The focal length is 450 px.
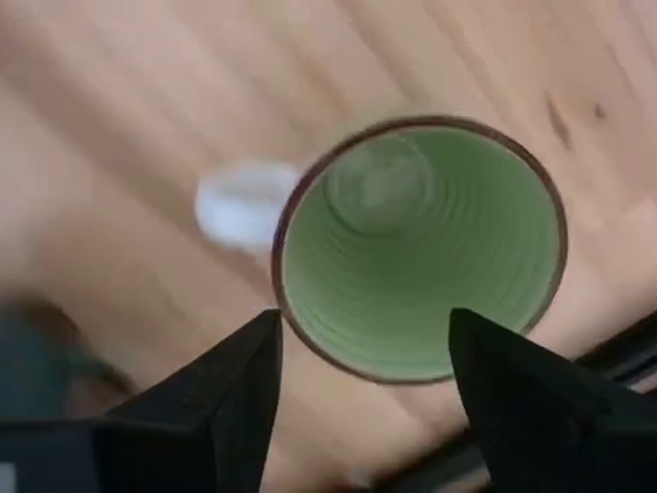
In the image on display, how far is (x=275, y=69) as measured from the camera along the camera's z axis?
20.8cm

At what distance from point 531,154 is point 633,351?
5.52 inches

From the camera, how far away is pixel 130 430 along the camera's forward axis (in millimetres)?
39

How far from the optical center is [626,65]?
20.6 centimetres

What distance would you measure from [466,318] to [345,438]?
9.04 inches

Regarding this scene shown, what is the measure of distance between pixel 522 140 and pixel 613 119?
1.77 inches

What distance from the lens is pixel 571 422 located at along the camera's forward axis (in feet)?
0.200

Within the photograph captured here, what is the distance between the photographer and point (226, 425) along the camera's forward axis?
64 millimetres

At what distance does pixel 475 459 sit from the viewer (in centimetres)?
28.3

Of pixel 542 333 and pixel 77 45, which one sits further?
pixel 542 333

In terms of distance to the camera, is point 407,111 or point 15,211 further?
point 15,211

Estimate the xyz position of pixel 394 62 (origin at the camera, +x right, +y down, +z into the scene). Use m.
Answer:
(0.031, -0.086, 0.207)

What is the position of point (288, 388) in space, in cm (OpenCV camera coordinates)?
(-2.5, 9.0, 28.0)

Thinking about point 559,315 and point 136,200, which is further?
point 559,315

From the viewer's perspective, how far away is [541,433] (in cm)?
6.9

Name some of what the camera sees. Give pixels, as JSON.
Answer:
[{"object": "green mug", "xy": [422, 247]}]

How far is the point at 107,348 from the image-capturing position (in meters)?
0.270

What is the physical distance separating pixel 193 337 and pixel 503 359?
22.1cm
